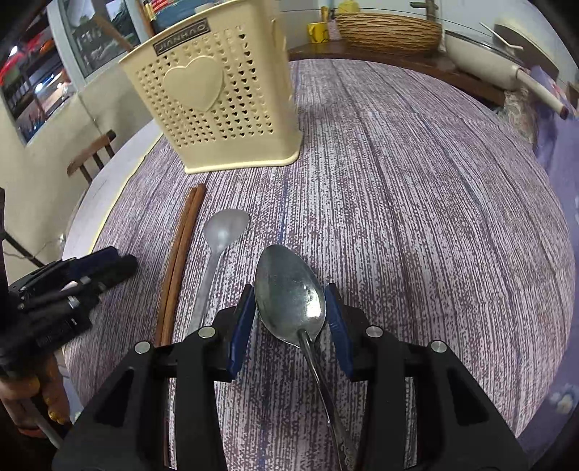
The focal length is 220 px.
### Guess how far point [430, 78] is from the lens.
32.0 centimeters

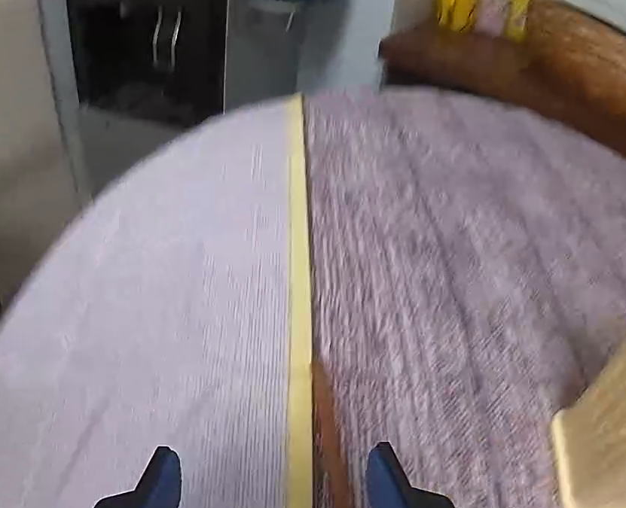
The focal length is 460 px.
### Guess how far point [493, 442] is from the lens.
19.5 centimeters

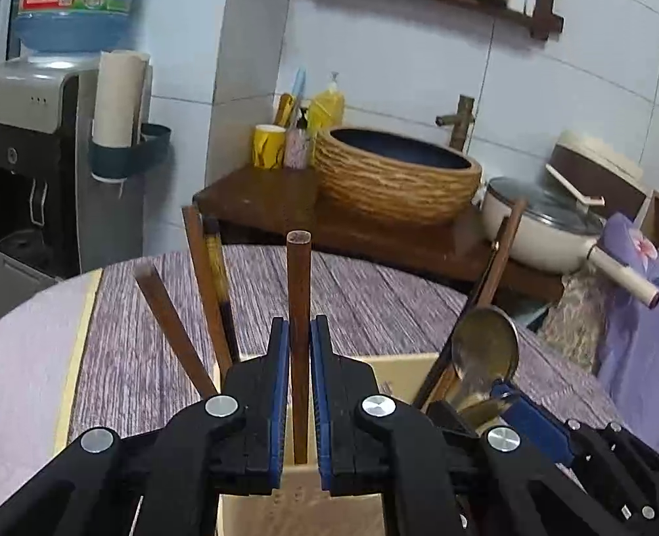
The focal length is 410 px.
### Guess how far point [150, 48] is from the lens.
71.9 centimeters

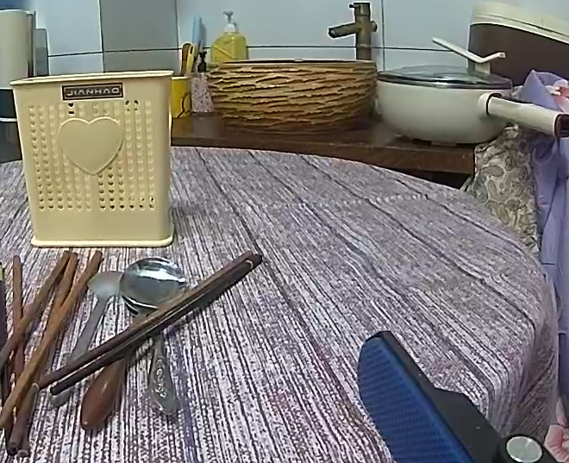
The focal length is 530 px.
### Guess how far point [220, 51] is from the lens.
135.7 centimeters

